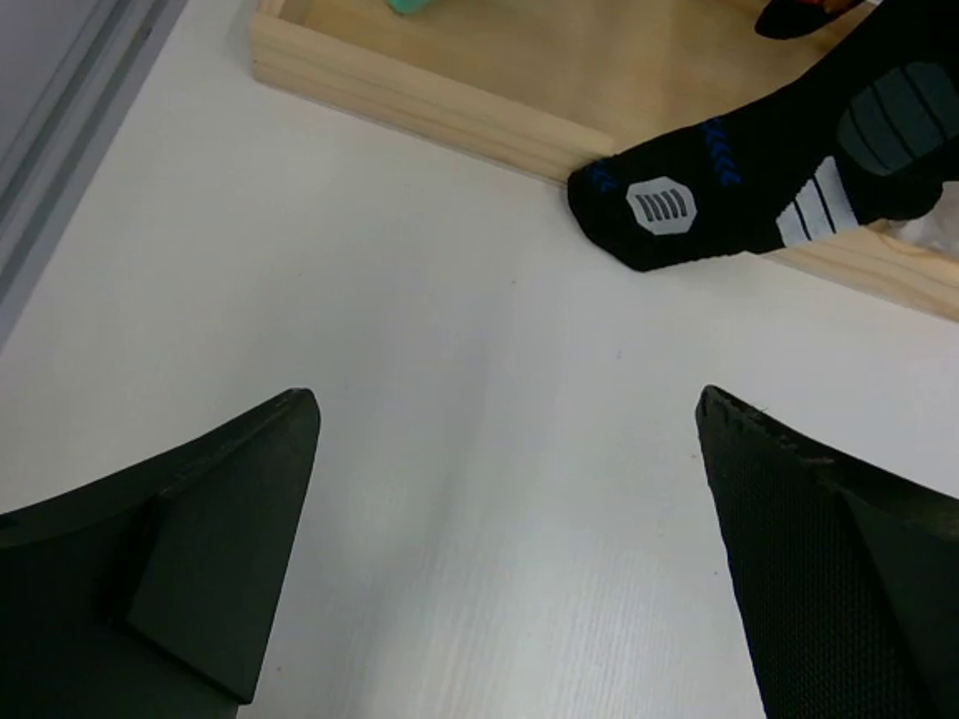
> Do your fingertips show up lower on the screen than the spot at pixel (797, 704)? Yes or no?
No.
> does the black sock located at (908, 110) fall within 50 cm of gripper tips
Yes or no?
Yes.
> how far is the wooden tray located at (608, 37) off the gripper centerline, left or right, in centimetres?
8.4 cm right.
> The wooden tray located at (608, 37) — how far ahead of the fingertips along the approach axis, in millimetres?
Roughly 424 mm.
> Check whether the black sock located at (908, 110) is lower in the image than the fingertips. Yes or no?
No.
